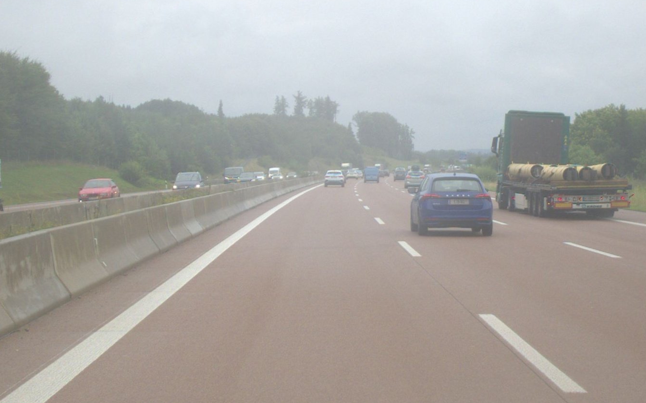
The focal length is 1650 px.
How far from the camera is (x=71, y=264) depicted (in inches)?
753

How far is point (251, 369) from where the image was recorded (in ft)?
41.6

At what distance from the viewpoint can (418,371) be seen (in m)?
12.6

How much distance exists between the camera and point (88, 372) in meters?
12.4

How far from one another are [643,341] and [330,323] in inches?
130

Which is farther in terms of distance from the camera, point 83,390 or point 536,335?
point 536,335

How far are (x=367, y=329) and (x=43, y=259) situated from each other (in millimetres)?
3667

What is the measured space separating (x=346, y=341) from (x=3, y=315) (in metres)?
3.08

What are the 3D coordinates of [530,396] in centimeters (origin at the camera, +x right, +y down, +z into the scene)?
(143, 133, 1133)

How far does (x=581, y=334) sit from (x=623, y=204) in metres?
34.8

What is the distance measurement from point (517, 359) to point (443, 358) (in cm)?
60

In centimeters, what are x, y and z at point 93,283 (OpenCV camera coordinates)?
(-278, 99, 1998)

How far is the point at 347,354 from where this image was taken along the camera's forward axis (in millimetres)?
13703

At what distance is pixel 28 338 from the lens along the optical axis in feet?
48.6

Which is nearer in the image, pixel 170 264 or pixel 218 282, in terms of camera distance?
pixel 218 282

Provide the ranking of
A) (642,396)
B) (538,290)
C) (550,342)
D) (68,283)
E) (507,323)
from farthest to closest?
1. (538,290)
2. (68,283)
3. (507,323)
4. (550,342)
5. (642,396)

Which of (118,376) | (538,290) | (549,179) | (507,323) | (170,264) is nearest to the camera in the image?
(118,376)

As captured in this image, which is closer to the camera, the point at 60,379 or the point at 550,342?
the point at 60,379

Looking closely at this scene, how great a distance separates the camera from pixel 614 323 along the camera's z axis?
16.6 meters

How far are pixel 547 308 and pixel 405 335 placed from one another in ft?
11.4

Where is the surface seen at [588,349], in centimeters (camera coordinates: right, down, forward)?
(230, 127, 1427)

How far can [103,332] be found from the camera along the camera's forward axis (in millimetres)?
15545

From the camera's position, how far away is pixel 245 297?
19476 millimetres
